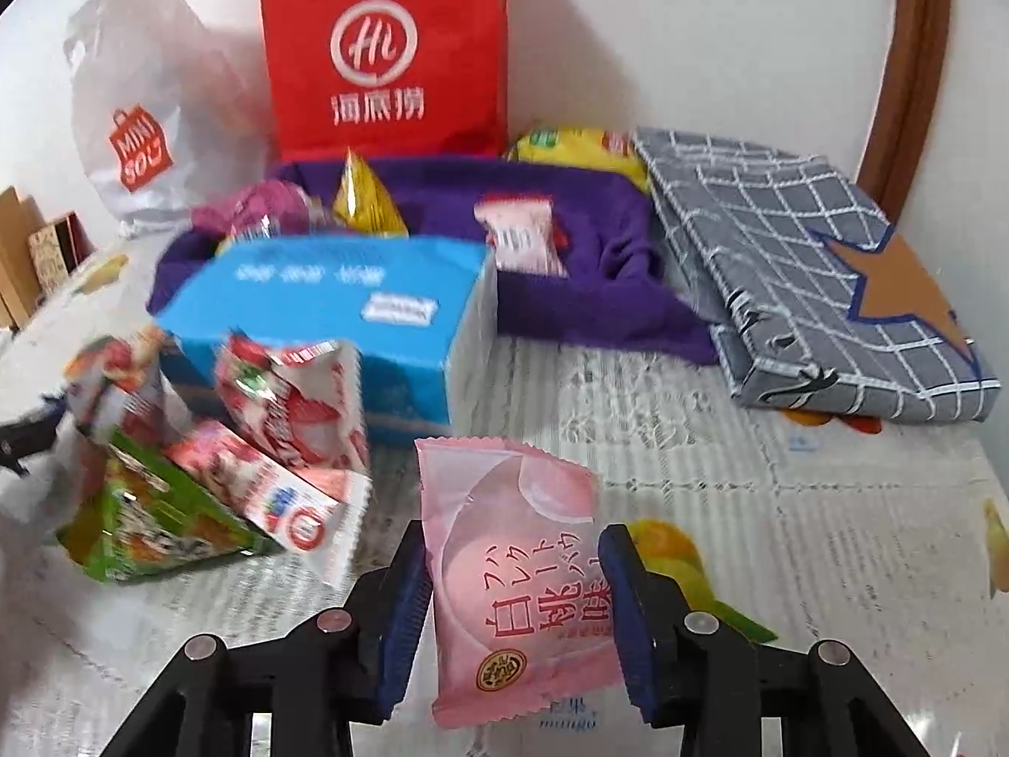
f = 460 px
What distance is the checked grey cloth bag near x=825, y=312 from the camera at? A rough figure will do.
24 cm.
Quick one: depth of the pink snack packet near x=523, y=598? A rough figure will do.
9 cm.
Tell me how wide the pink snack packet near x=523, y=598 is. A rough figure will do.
4 cm.
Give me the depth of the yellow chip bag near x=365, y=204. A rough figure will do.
29 cm.
